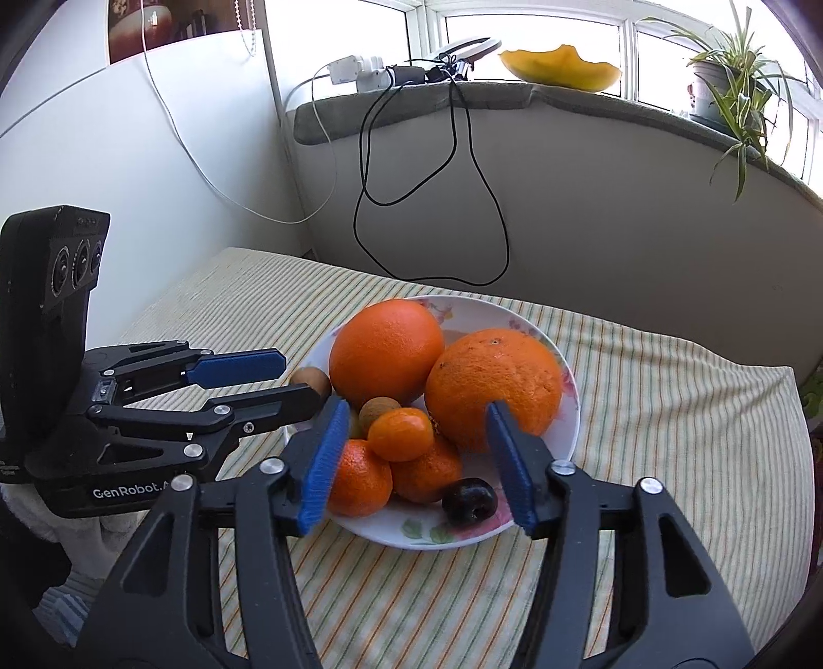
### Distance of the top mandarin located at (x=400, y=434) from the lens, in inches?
5.2 inches.

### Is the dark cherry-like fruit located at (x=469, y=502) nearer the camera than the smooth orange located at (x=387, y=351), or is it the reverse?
The dark cherry-like fruit.

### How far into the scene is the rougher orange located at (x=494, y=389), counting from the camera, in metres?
0.134 metres.

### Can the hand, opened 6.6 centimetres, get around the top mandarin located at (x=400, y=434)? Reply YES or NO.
YES.

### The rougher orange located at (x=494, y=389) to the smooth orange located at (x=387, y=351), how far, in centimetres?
6.3 centimetres.

